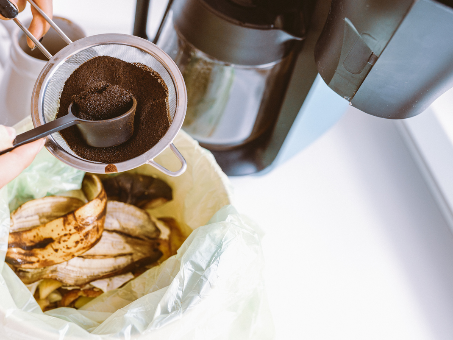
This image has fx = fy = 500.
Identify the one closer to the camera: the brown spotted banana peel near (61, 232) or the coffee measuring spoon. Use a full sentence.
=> Of the brown spotted banana peel near (61, 232) and the coffee measuring spoon, the one in front from the camera's view is the coffee measuring spoon.
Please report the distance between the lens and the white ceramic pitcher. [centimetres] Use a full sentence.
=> Measured from the camera, the white ceramic pitcher is 48 centimetres away.
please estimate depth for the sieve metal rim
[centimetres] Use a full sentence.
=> Measured from the camera, the sieve metal rim is 43 centimetres away.
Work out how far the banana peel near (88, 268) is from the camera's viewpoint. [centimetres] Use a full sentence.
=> The depth of the banana peel near (88, 268) is 46 centimetres.
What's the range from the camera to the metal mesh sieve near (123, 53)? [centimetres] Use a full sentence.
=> The metal mesh sieve near (123, 53) is at a depth of 44 centimetres.
